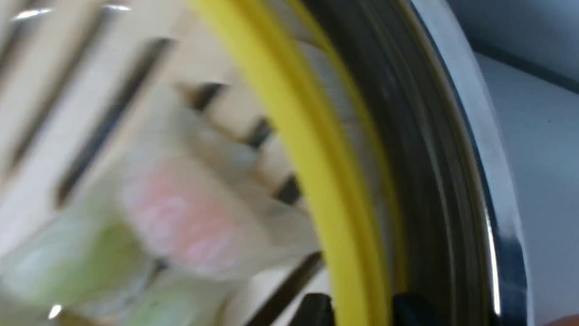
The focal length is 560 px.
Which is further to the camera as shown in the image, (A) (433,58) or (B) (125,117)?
(B) (125,117)

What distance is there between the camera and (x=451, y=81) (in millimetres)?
113

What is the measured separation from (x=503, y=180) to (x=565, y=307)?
0.086m

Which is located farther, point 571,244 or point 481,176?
point 571,244

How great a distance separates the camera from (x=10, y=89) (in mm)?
191

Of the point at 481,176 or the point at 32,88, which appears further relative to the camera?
the point at 32,88

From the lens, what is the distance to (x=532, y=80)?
18.4 centimetres

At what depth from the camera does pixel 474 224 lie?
115 mm

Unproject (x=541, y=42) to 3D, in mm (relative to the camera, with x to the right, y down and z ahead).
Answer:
(76, -37, 168)

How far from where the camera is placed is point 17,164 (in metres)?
0.192

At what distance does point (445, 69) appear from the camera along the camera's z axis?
0.380 feet

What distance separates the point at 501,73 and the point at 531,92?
1.2cm

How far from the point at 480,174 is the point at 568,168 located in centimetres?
8.5

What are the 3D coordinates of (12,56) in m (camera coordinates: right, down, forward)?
(-0.087, -0.033, 0.190)

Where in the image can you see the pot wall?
(429,110)

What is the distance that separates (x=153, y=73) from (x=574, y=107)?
0.135 metres

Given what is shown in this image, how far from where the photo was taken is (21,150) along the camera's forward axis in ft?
0.628

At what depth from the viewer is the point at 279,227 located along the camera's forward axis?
0.481 feet
